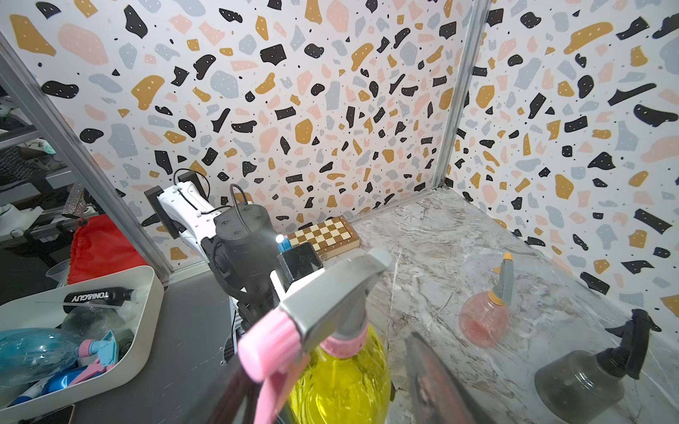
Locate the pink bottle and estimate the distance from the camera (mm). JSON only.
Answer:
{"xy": [480, 323], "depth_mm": 486}

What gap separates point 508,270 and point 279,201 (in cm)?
60.1

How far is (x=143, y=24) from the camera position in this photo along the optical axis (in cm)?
43.7

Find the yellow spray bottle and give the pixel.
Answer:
[344, 381]

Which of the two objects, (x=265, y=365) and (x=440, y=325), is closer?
(x=265, y=365)

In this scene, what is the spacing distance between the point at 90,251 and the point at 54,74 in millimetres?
415

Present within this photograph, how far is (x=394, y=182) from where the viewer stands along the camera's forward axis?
91.9 centimetres

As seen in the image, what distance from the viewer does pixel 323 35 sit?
56.9 cm

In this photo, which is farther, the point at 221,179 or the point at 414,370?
the point at 221,179

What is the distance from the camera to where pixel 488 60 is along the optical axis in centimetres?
69.2

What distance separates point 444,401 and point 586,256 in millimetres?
827

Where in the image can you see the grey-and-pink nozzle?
[323, 304]

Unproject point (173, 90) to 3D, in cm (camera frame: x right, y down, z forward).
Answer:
(-34.2, -23.9, 50.5)

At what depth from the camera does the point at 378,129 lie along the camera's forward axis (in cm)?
76.3

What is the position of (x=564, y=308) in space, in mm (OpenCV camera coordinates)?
(550, 218, 567)

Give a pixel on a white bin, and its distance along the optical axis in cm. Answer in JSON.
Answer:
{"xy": [74, 330], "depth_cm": 50.4}

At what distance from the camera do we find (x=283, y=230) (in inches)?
32.19

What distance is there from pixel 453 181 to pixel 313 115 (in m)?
0.614

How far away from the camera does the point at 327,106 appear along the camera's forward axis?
662 millimetres

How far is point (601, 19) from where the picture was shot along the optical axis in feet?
1.570

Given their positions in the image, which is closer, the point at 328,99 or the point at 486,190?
the point at 328,99

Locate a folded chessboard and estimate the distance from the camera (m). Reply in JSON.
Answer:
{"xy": [323, 234], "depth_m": 0.747}

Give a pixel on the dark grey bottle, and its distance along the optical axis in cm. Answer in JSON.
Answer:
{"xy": [580, 381], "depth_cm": 38.0}
